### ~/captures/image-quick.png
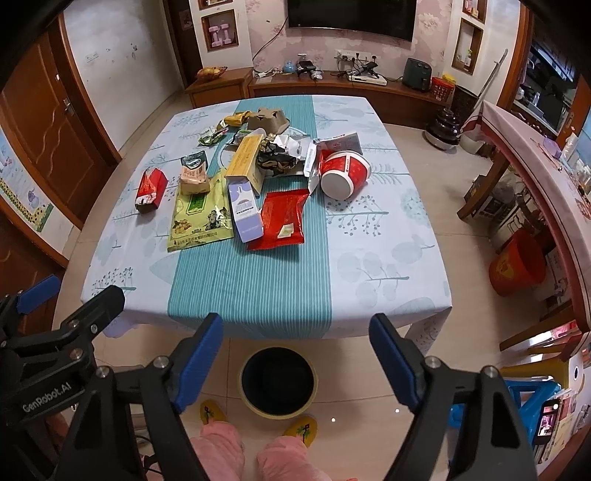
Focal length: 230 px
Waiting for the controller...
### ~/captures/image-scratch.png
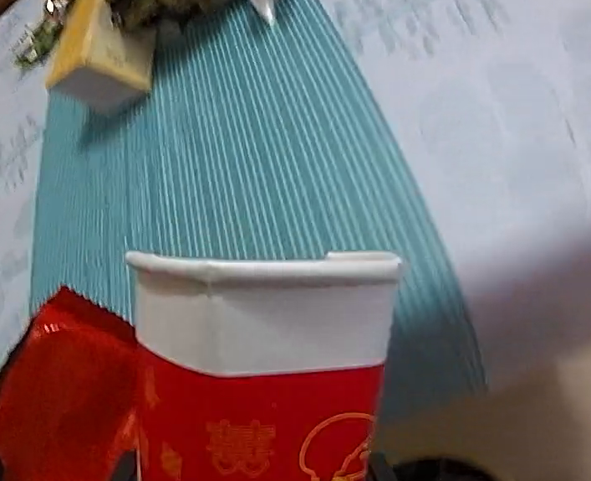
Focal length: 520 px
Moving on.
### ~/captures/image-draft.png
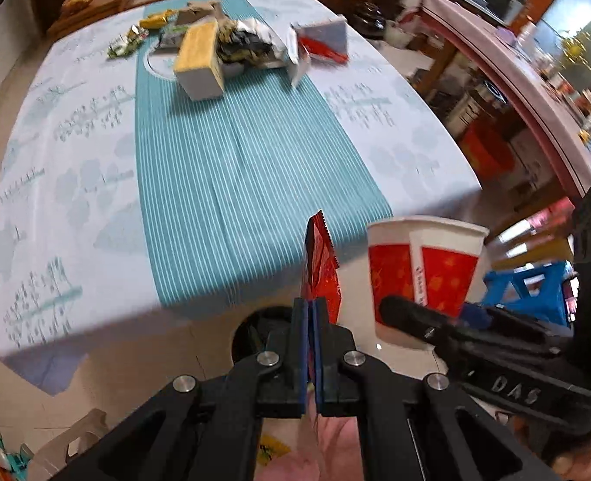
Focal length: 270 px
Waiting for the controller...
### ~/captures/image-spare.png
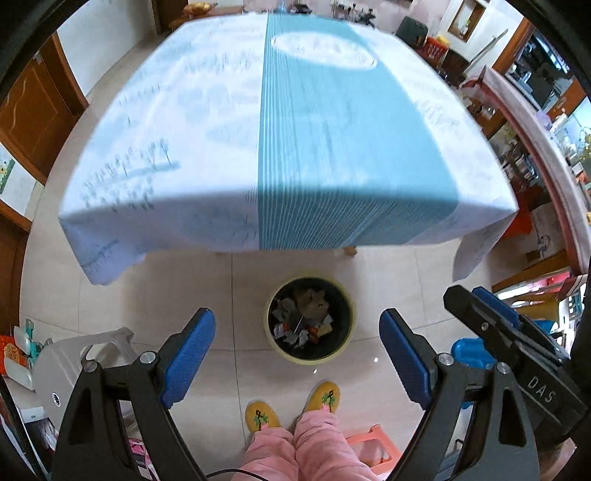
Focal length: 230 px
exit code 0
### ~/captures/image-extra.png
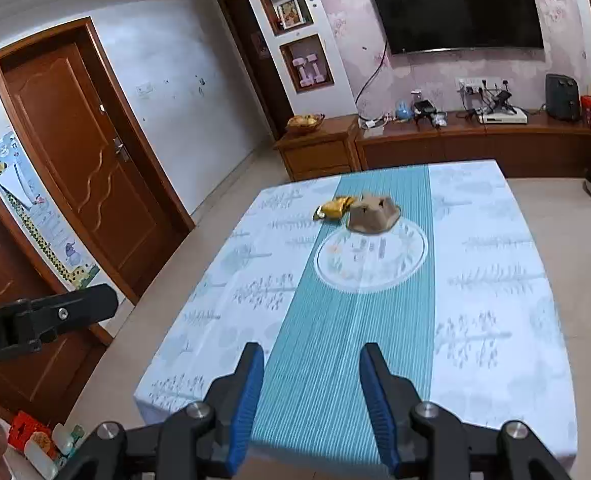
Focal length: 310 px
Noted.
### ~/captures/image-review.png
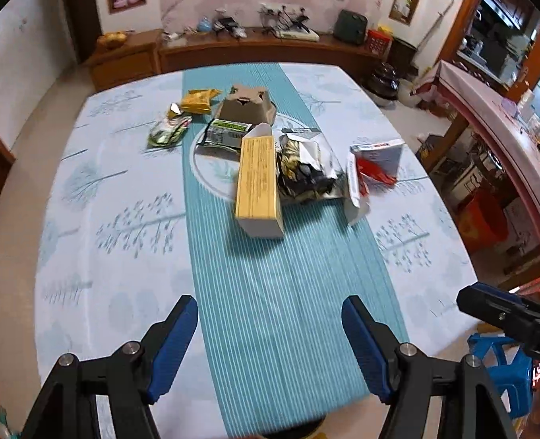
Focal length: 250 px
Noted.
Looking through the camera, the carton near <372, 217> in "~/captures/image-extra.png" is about 55.6 centimeters away.
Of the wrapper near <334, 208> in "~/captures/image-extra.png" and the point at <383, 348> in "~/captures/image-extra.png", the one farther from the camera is the wrapper near <334, 208> in "~/captures/image-extra.png".
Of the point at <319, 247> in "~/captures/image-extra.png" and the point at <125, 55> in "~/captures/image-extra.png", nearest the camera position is the point at <319, 247> in "~/captures/image-extra.png".
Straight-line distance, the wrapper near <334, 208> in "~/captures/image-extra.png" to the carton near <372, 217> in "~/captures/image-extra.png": 8.9 centimeters.
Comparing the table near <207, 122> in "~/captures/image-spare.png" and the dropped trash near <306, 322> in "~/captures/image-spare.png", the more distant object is the dropped trash.
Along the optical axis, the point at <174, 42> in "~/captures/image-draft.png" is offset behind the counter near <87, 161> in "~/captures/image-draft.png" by 7.8 centimeters.
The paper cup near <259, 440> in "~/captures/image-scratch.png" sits 8.0 centimeters from the camera.
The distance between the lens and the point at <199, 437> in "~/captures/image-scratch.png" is 8.1 centimeters.
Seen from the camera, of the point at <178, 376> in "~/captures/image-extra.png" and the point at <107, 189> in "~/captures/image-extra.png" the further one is the point at <107, 189> in "~/captures/image-extra.png".
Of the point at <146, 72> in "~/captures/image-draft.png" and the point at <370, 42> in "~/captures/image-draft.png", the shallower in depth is the point at <146, 72> in "~/captures/image-draft.png".
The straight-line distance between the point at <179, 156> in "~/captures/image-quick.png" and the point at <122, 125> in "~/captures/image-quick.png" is 225.5 centimeters.
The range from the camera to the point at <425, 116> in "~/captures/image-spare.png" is 25.4 centimeters.
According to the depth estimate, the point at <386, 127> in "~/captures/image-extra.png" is 188.3 centimeters from the camera.
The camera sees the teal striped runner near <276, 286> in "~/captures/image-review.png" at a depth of 25.1 centimeters.
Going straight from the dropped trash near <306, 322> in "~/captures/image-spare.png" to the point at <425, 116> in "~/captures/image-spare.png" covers 59.2 centimeters.
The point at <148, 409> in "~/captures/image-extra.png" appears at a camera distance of 42.3 centimeters.
